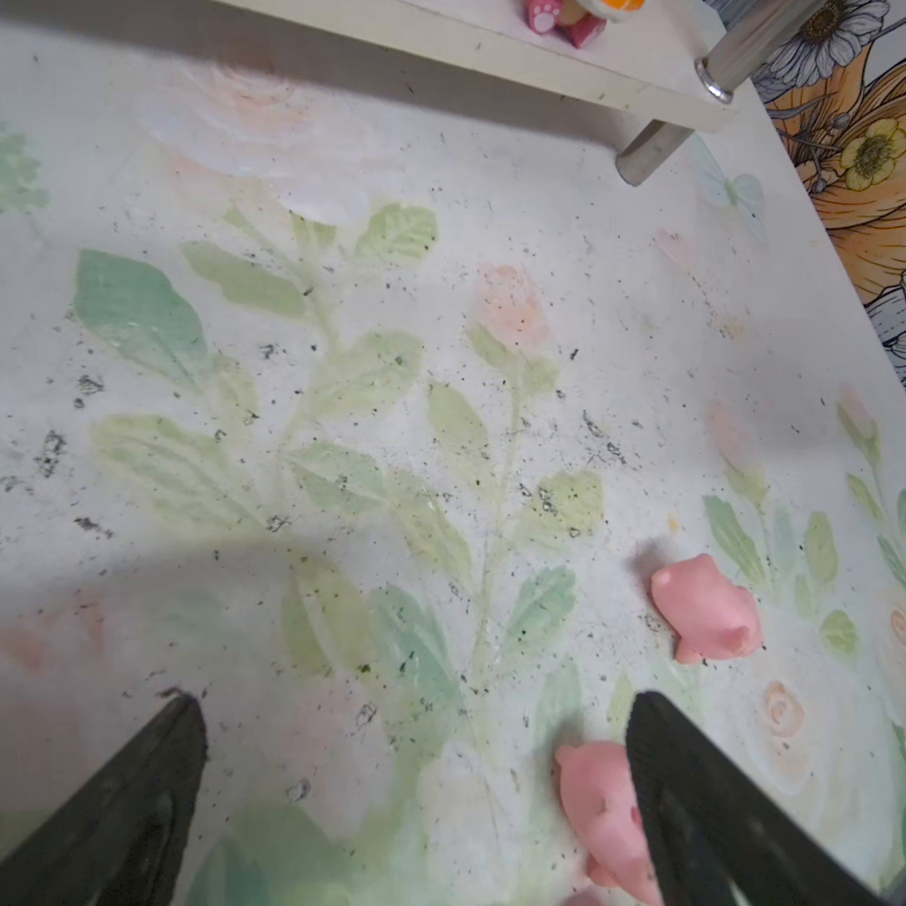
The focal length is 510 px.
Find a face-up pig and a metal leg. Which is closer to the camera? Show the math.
Face-up pig: pixel (708, 609), depth ≈ 20.8 cm
Metal leg: pixel (743, 54), depth ≈ 28.3 cm
Depths: 20.8 < 28.3
Closer: face-up pig
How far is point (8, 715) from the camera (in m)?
0.12
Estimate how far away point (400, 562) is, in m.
0.18
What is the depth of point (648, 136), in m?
0.33
